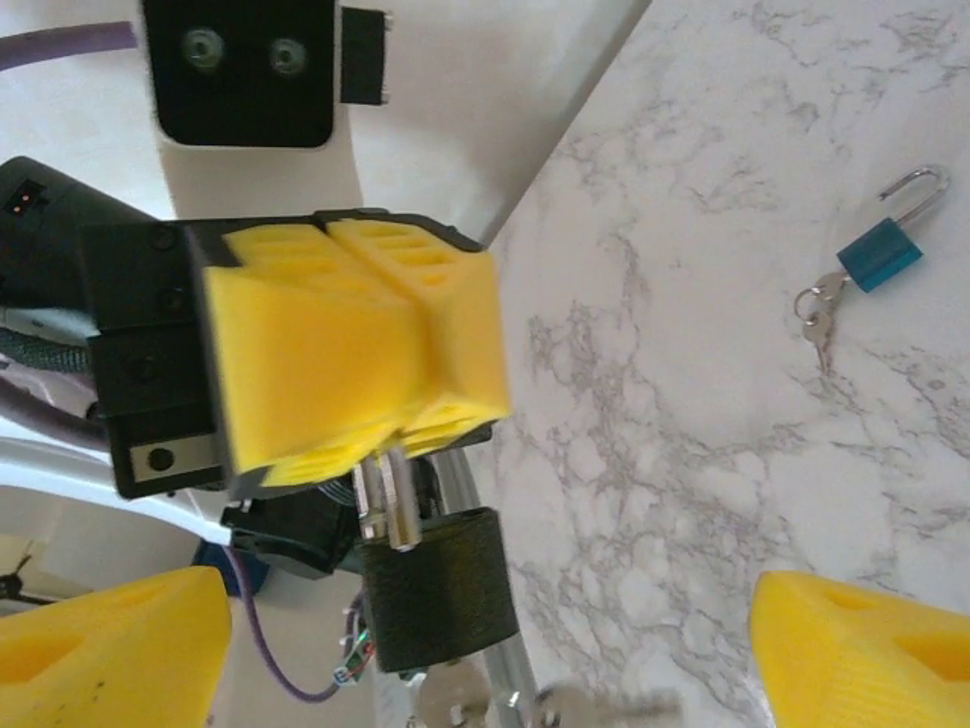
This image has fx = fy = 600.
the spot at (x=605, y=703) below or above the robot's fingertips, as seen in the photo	below
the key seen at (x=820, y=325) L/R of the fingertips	right
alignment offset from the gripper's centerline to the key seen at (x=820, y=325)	147mm to the right, 21mm down
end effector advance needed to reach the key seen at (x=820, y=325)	181mm
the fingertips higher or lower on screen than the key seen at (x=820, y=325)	lower
